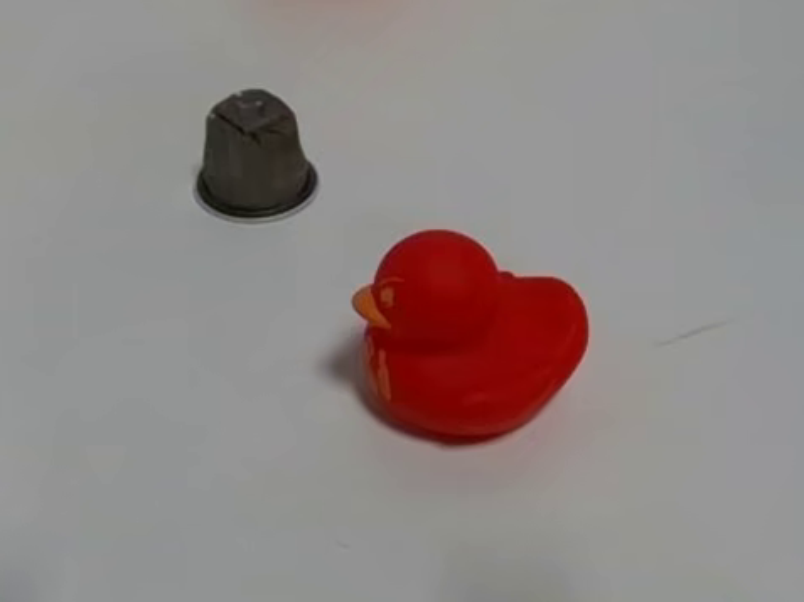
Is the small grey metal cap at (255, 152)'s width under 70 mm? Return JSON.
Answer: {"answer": true}
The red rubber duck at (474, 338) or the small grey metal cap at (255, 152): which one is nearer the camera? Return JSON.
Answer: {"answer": "red rubber duck"}
